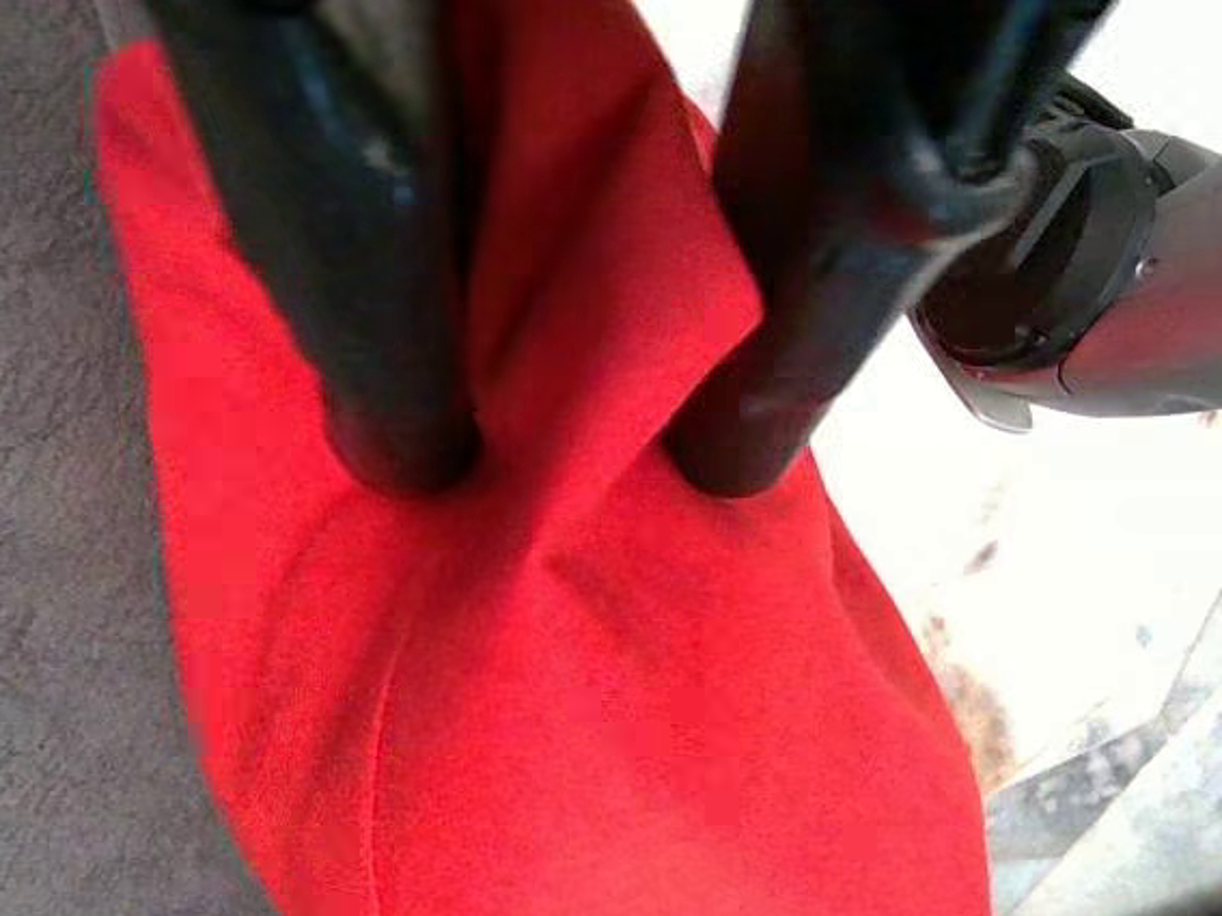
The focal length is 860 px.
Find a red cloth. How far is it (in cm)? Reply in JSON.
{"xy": [582, 742], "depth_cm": 8.0}
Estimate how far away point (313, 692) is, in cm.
9.4
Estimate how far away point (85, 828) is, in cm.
14.8
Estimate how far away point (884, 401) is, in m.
0.671
